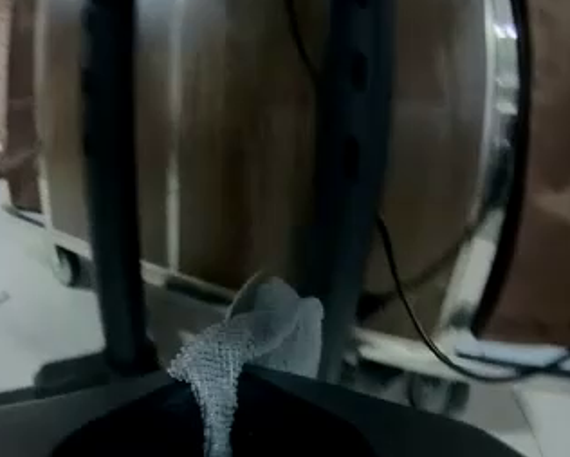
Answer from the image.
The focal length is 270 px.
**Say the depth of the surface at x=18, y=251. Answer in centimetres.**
~74.0 cm.

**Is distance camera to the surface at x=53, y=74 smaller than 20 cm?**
No.

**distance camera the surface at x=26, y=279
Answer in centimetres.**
~59.0 cm.

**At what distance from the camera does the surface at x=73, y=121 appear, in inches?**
~15.0 in.

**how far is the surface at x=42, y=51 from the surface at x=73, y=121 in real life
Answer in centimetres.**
~19.7 cm.

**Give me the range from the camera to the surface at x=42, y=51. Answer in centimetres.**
~34.9 cm.

